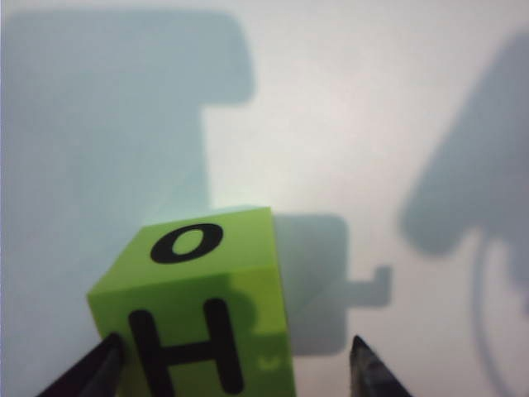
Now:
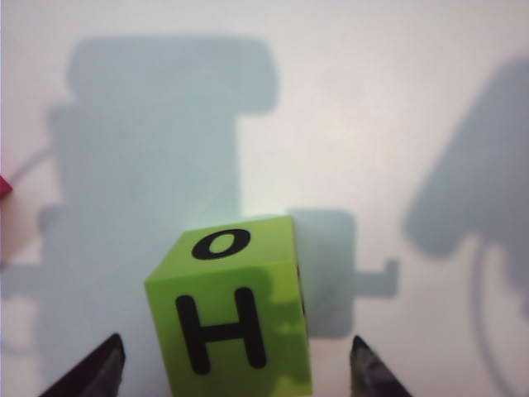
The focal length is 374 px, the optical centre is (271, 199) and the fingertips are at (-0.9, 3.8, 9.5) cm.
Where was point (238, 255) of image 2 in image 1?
[207, 257]
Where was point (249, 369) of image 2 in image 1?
out of view
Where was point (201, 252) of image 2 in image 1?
[162, 254]
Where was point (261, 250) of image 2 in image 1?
[236, 251]
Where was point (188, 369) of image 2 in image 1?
out of view
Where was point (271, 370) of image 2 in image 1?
out of view
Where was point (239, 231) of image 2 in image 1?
[208, 227]
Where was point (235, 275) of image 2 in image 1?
[204, 283]
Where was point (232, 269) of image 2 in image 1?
[200, 275]
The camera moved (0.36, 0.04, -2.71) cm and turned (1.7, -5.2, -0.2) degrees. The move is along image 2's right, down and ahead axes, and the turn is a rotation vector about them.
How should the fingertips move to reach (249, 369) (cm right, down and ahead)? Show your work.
Same point in image 1: out of view, so can't triangulate
Depth ≈ 12.6 cm
Right of the camera = (x − centre x) × depth ÷ focal length = (249 − 271) × 12.6 ÷ 374 = -0.7 cm
Down from the camera = (y − centre y) × depth ÷ focal length = (369 − 199) × 12.6 ÷ 374 = 5.7 cm
Offset = (right, down, depth) − fingertips = (-0.7, 5.7, 12.6) − (-0.9, 3.8, 9.5) = (0.2, 1.9, 3.1) cm
Is that point where the fingertips would close? no
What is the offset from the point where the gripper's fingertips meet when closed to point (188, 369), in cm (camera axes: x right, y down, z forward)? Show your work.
Same point in image 1: out of view, so can't triangulate
Depth ≈ 12.7 cm
Right of the camera = (x − centre x) × depth ÷ focal length = (188 − 271) × 12.7 ÷ 374 = -2.8 cm
Down from the camera = (y − centre y) × depth ÷ focal length = (369 − 199) × 12.7 ÷ 374 = 5.8 cm
Offset = (right, down, depth) − fingertips = (-2.8, 5.8, 12.7) − (-0.9, 3.8, 9.5) = (-1.9, 2.0, 3.2) cm
Is that point where the fingertips would close? no
